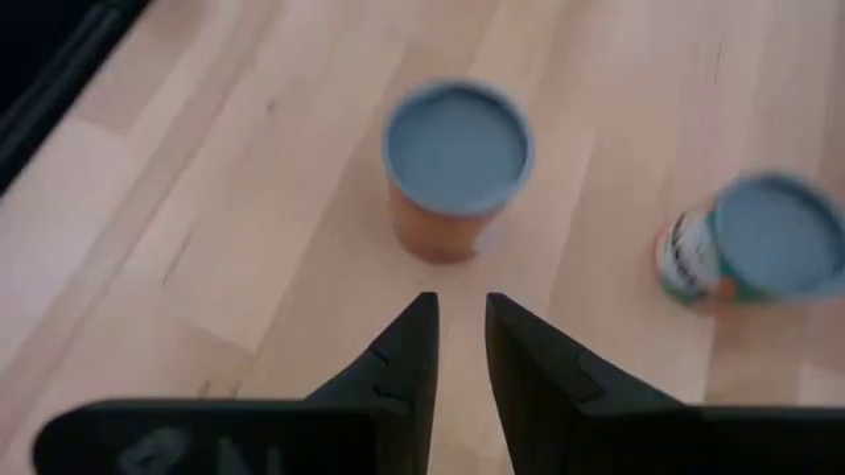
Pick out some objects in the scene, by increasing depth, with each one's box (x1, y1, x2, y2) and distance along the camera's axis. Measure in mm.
- colorful printed cup: [383, 80, 533, 263]; 185 mm
- colorful printed cup: [656, 173, 845, 302]; 210 mm

